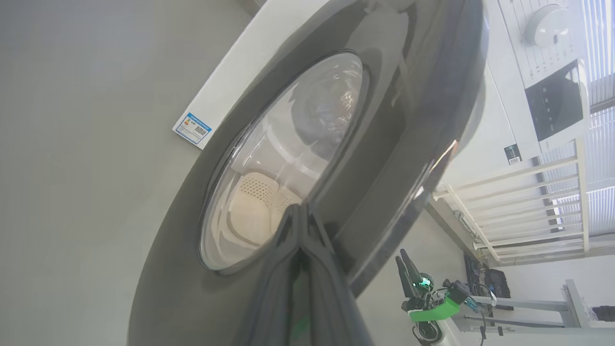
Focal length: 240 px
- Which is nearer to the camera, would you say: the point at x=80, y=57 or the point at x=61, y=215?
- The point at x=61, y=215.
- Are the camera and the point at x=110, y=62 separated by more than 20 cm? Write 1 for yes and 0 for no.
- 1
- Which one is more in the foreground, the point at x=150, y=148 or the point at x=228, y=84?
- The point at x=228, y=84.
